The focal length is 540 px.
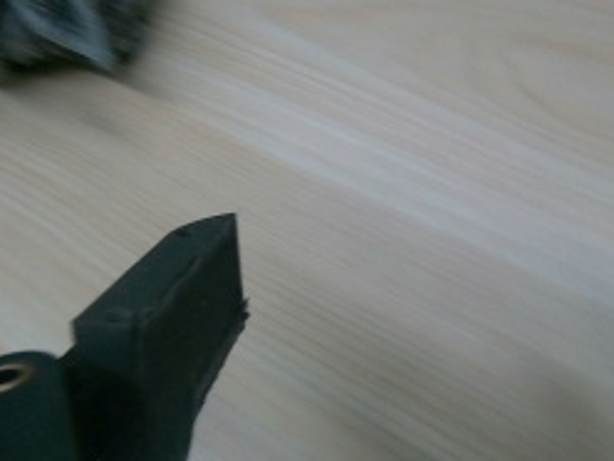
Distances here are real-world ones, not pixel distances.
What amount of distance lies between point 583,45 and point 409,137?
0.217ft

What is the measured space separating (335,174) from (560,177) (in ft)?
0.208

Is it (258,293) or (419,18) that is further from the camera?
(419,18)

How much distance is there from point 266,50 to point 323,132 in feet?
0.147

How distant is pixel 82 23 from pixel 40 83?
0.034 m

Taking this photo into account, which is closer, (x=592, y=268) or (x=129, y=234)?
(x=592, y=268)

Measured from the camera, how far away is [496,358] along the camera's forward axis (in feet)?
0.395

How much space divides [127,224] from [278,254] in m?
0.047

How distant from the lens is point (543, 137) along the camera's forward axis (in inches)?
5.76

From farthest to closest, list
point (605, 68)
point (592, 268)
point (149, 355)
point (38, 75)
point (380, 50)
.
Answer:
point (38, 75)
point (380, 50)
point (605, 68)
point (592, 268)
point (149, 355)

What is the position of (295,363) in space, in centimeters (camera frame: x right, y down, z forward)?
(-0.2, 3.1, 13.1)

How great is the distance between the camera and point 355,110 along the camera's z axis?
0.166 meters

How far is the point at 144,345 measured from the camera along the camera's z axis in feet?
0.219

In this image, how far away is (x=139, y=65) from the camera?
0.651ft

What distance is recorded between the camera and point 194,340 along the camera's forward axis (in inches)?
3.11

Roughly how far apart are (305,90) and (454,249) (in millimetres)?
74

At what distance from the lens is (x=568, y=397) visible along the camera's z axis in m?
0.112

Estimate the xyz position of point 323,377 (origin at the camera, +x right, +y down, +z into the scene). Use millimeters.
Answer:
(4, 34, 128)

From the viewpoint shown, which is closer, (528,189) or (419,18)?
(528,189)

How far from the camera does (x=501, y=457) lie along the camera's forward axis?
0.110 m

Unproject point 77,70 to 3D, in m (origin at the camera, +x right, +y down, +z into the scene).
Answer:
(-0.080, -0.057, 0.204)

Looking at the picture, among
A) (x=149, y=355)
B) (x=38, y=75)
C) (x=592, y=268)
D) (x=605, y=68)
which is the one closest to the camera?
(x=149, y=355)

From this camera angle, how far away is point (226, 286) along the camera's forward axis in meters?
0.089
